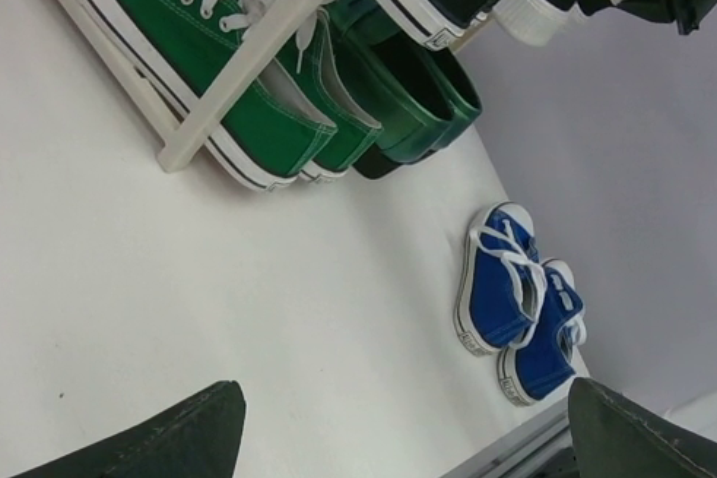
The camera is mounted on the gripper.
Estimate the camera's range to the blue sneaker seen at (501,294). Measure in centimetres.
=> 60 centimetres.
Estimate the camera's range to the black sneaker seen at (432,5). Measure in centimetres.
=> 34 centimetres.
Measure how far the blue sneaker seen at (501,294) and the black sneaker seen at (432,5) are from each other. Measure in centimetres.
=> 31 centimetres.
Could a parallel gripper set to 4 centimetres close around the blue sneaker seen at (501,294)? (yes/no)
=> No.
